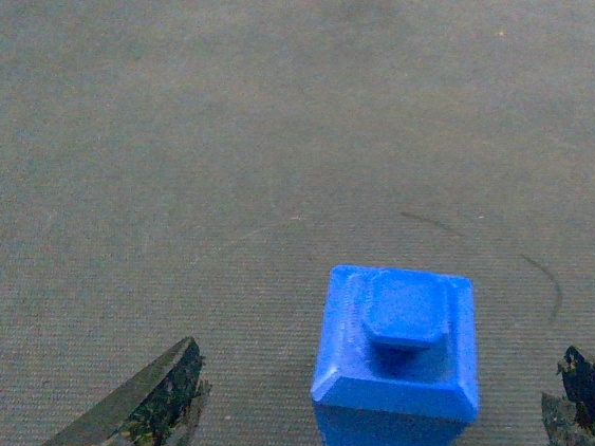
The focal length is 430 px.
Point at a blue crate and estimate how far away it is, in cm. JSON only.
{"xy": [395, 390], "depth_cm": 10.8}
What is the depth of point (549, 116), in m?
0.325
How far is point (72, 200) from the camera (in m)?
0.257
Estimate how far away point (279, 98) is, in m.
0.331
